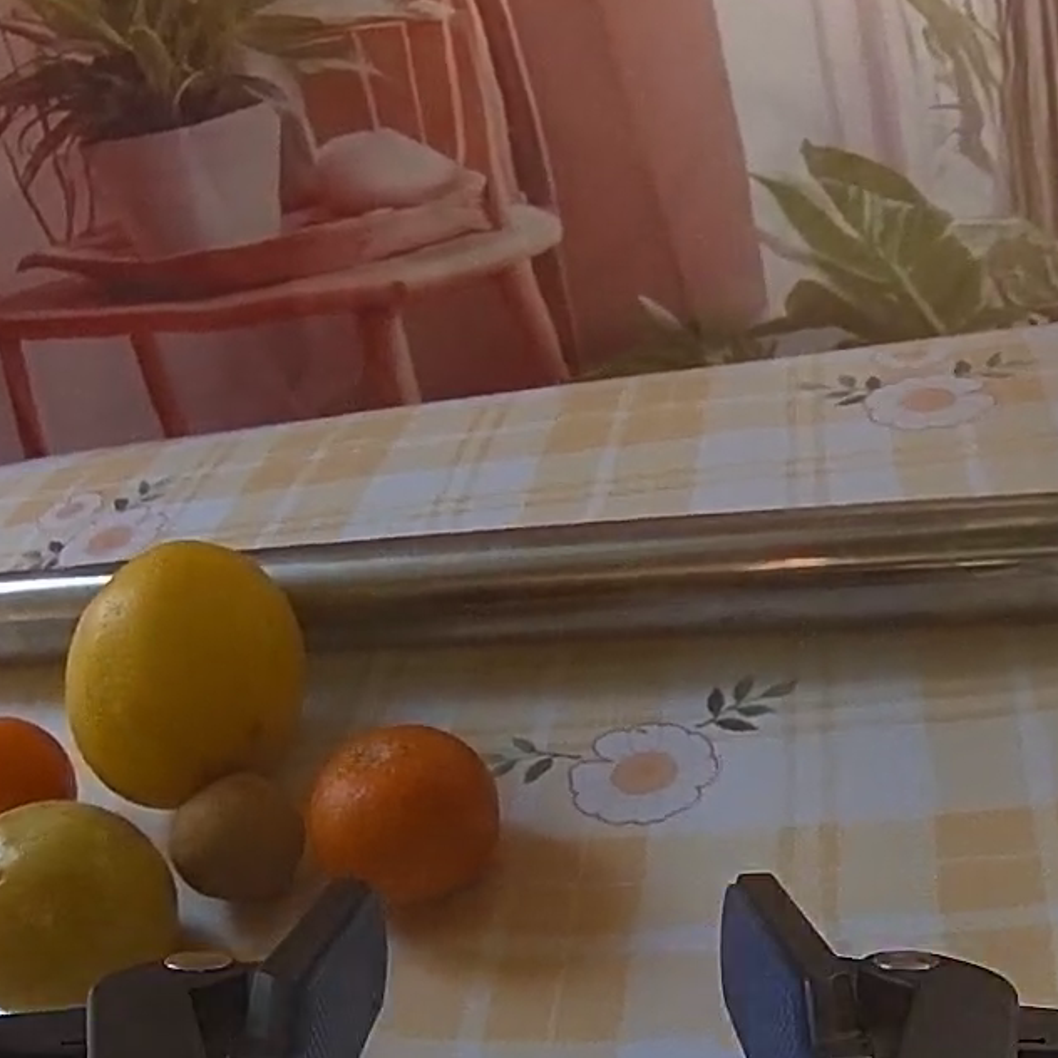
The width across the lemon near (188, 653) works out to 5.5 cm.
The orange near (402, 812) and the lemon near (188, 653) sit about 6.2 cm from each other.
